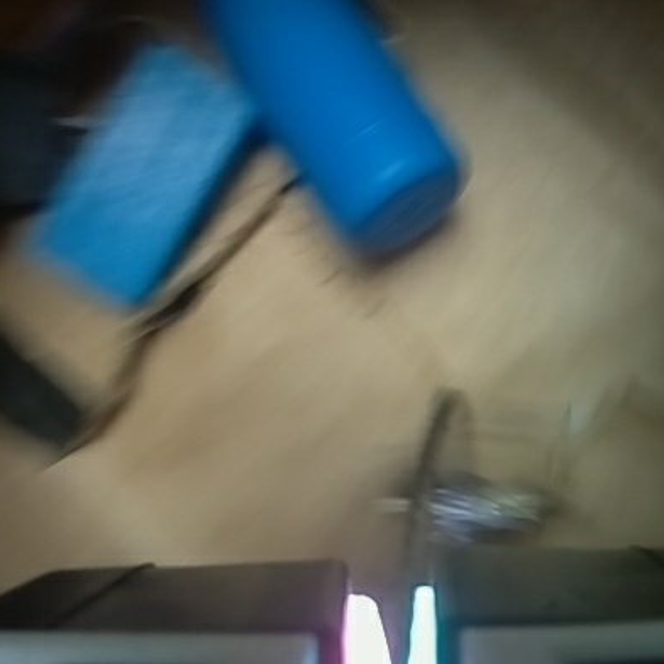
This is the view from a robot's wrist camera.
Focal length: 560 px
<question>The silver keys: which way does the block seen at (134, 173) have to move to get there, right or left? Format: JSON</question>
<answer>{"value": "right"}</answer>
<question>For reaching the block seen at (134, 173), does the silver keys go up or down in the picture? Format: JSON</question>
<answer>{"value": "up"}</answer>
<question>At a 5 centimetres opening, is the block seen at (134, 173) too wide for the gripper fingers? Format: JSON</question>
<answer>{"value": false}</answer>
